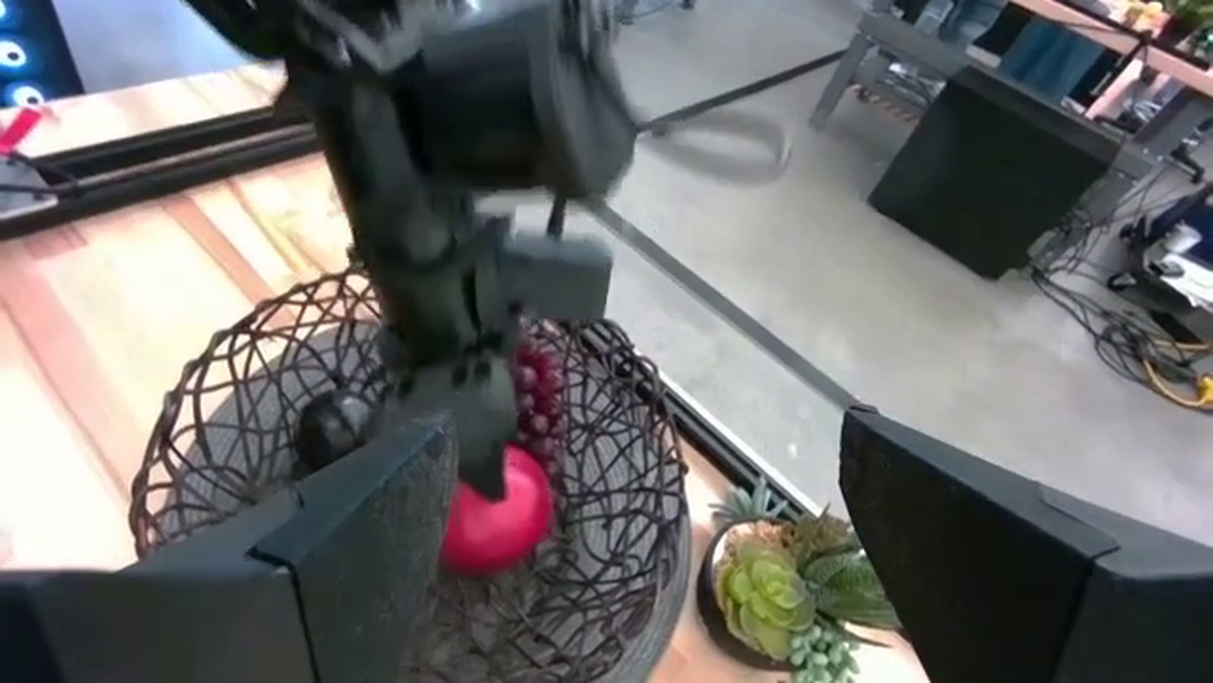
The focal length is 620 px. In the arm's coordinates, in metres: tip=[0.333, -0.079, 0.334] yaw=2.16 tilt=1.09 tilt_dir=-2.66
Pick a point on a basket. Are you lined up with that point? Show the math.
Basket: at (247, 410)
Where the gripper would land if it went straight down: below the picture
Offset right in the picture ≈ -0.214 m
Offset up in the picture ≈ 0.201 m
Picture right, in the arm's axes = (cos(yaw), sin(yaw)) = (cos(2.16), sin(2.16)) = (-0.556, 0.831)
Picture up, in the arm's axes = (-sin(yaw), cos(yaw)) = (-0.831, -0.556)
Move = offset right * picture right + offset up * picture up = -0.214 * (-0.556, 0.831) + 0.201 * (-0.831, -0.556) = (-0.048, -0.290) m
Target = tip + move = (0.333, -0.079) + (-0.048, -0.290) = (0.285, -0.369) m
Distance to move = sqrt((-0.048)^2 + (-0.290)^2) = 0.294 m
Lined up (within 0.02 m)? 0.294 >= 0.02, so no
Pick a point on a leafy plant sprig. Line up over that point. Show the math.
Leafy plant sprig: at (770, 589)
Where the gripper would land if it went straight down: below the picture
Offset right in the picture ≈ 0.152 m
Offset up in the picture ≈ 0.079 m
Picture right, in the arm's axes = (cos(yaw), sin(yaw)) = (cos(2.16), sin(2.16)) = (-0.556, 0.831)
Picture up, in the arm's axes = (-sin(yaw), cos(yaw)) = (-0.831, -0.556)
Move = offset right * picture right + offset up * picture up = 0.152 * (-0.556, 0.831) + 0.079 * (-0.831, -0.556) = (-0.150, 0.082) m
Target = tip + move = (0.333, -0.079) + (-0.150, 0.082) = (0.183, 0.003) m
Distance to move = sqrt((-0.150)^2 + 0.082^2) = 0.171 m
Lined up before moving (within 0.02 m)? 0.171 >= 0.02, so no
